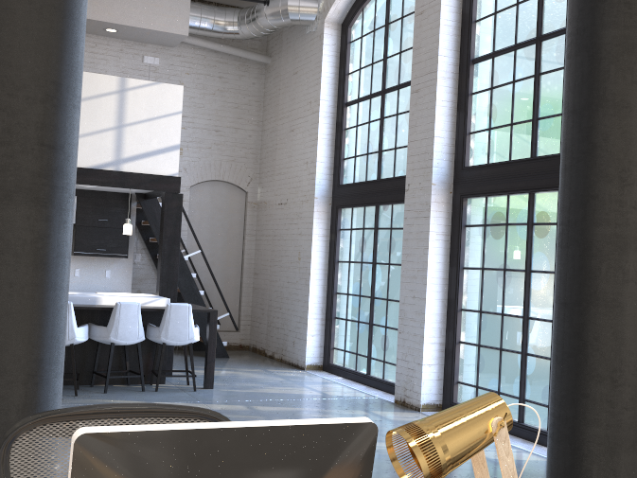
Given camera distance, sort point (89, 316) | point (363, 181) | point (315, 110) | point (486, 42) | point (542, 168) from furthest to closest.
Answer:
point (315, 110)
point (363, 181)
point (89, 316)
point (486, 42)
point (542, 168)

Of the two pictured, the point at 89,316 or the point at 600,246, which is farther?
the point at 89,316

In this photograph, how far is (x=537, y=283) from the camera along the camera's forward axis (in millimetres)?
7417

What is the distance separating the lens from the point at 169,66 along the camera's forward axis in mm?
12886

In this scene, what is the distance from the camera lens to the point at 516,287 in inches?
303

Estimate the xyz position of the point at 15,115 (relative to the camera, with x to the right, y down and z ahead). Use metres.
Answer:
(-1.11, -0.45, 3.12)

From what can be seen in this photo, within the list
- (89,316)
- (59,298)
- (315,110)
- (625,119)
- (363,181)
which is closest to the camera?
(59,298)

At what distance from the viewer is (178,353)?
12.5m

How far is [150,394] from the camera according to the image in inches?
346

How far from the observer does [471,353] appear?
8.28 metres

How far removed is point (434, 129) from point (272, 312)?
4.92 m

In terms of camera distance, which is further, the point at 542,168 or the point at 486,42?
the point at 486,42

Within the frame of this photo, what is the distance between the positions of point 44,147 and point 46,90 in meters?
0.21

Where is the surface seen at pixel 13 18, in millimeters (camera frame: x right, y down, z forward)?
(-1116, -809, 3121)

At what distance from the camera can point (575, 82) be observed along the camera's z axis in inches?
178

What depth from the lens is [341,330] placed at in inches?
436

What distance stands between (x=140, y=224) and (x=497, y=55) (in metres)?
6.46

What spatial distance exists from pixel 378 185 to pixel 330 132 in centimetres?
156

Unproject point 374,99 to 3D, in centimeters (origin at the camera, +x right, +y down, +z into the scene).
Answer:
(71, -176, 1059)

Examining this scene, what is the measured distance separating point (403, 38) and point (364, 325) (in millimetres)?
3527

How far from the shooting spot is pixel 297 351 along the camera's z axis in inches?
455

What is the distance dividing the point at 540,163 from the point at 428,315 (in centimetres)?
205

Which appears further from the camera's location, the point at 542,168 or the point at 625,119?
the point at 542,168
